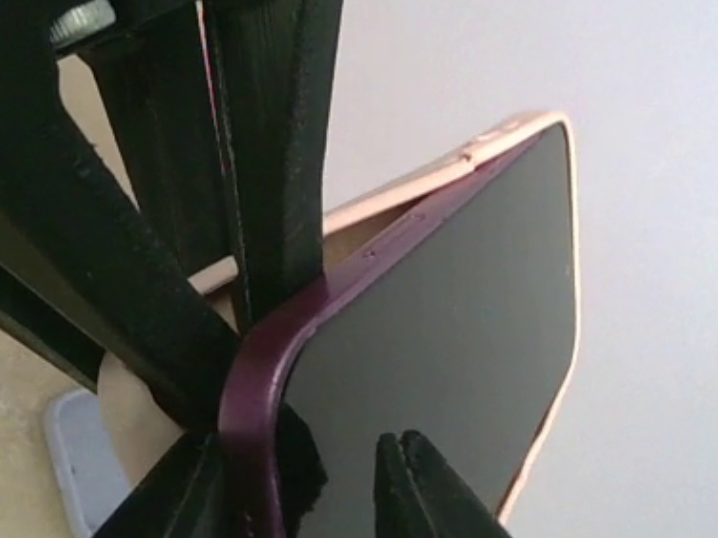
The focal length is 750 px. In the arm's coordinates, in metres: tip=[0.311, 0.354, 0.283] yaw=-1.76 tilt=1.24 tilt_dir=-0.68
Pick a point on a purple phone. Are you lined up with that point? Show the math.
Purple phone: at (440, 332)
Spot straight below the gripper: (303, 473)
Error right in the image ≈ 0.028 m
Error up in the image ≈ 0.027 m
Image right, in the arm's axes = (cos(yaw), sin(yaw)) = (cos(-1.76), sin(-1.76)) = (-0.188, -0.982)
Image up, in the arm's axes = (-sin(yaw), cos(yaw)) = (0.982, -0.188)
Move = error right × image right + error up × image up = 0.028 × (-0.188, -0.982) + 0.027 × (0.982, -0.188) = (0.021, -0.033) m
Target = tip + move = (0.311, 0.354) + (0.021, -0.033) = (0.332, 0.321) m
Distance to move = √(0.021² + (-0.033)²) = 0.039 m
Lined up (within 0.02 m)? 0.039 ≥ 0.02, so no
